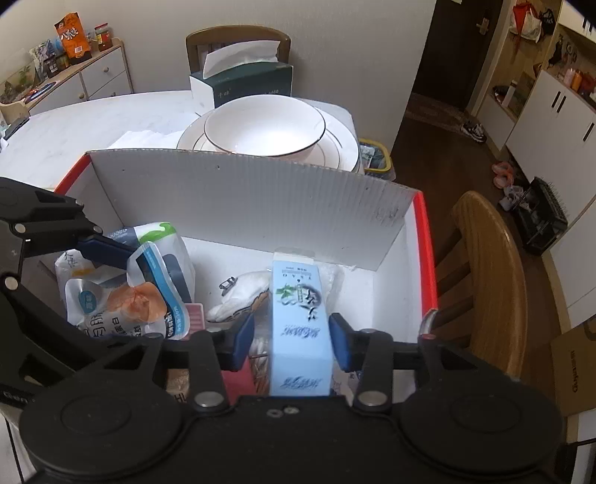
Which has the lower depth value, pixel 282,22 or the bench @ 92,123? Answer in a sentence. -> I'd say the bench @ 92,123.
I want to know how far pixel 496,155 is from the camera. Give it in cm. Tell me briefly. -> Estimated at 180.3cm.
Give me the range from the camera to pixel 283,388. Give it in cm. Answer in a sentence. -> Its depth is about 11.5cm.
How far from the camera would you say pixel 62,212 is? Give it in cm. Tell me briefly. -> Close to 12.7cm.
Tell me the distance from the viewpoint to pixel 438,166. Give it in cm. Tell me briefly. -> Looks like 162.0cm.
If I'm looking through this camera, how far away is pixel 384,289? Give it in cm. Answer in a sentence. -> It's 21.3cm away.
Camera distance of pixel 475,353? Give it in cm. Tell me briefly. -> 24.2cm, roughly.
